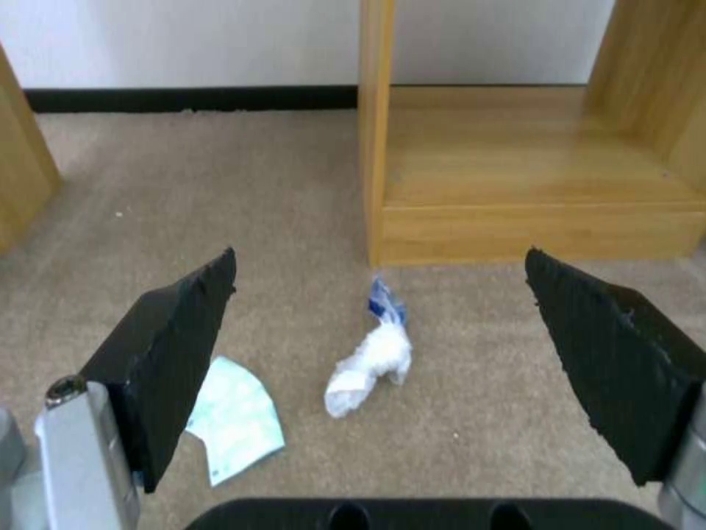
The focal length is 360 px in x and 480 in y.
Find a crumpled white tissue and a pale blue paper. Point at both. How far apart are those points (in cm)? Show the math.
Crumpled white tissue: pixel (372, 361), depth ≈ 42.5 cm
Pale blue paper: pixel (235, 415), depth ≈ 42.6 cm
Gap across the image ≈ 17.1 cm
Depth gap = 42.6 - 42.5 = 0.1 cm
Straight-line distance = √(gap across the image² + depth gap²) = √(17.1² + 0.1²) = 17.1 cm
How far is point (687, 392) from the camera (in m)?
0.068
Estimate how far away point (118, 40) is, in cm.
87.4
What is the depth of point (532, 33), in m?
0.897
